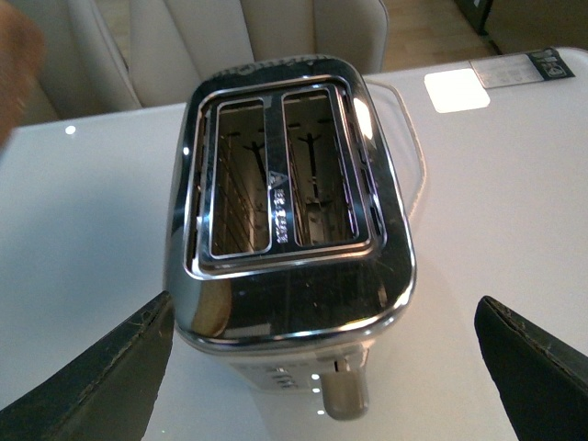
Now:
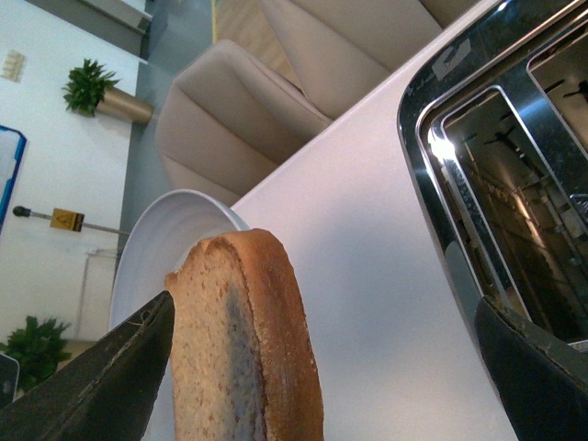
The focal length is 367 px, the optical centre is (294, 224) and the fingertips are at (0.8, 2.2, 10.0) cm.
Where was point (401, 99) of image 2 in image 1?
[202, 83]
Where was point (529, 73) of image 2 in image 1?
[282, 103]
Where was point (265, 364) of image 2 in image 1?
out of view
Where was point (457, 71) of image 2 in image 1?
[245, 79]
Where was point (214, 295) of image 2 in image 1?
out of view
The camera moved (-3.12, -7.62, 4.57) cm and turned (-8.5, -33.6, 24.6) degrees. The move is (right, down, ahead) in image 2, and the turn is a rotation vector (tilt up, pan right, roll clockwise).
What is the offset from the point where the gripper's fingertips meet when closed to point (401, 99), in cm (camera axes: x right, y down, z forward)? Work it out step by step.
Match in image 1: (202, 83)
Lens distortion: small
With the camera's turn undone = (202, 83) rotated by (8.5, 33.6, -24.6) degrees = (351, 28)
Disparity in y = 28 - 99 = -71 px
Pixels from centre = 28 - 224 = -196 px
Depth = (focal length · move down - pixels from centre · move ahead) / disparity = (367 · (-7.62) - (-196) · 4.57) / (-71) = (-2796.54 - (-895.72)) / (-71) = -1900.82 / (-71) = 26.8 cm
Right of the camera = (x - centre x) · depth / focal length = (401 - 294) · 26.8 / 367 = 7.8 cm
Down from the camera = (y - centre y) · depth / focal length = (99 - 224) · 26.8 / 367 = -9.1 cm
Offset = (right, down, depth) - fingertips = (7.8, -9.1, 26.8) - (0.8, 2.2, 10.0) = (7.0, -11.3, 16.8) cm
Between the fingers? no
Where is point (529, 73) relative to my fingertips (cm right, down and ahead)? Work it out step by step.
Match in image 1: (282, 103)
Lens distortion: small
With the camera's turn undone = (282, 103) rotated by (8.5, 33.6, -24.6) degrees = (441, -13)
Disparity in x = 441 - 529 = -88 px
Pixels from centre = 441 - 294 = 147 px
Depth = (focal length · move right - pixels from centre · move ahead) / disparity = (367 · (-3.12) - 147 · 4.57) / (-88) = (-1145.04 - 671.79) / (-88) = -1816.83 / (-88) = 20.6 cm
Right of the camera ≈ 13.4 cm
Down from the camera ≈ -8.7 cm
Offset = (right, down, depth) - fingertips = (13.4, -8.7, 20.6) - (0.8, 2.2, 10.0) = (12.6, -10.9, 10.6) cm
Between the fingers? no
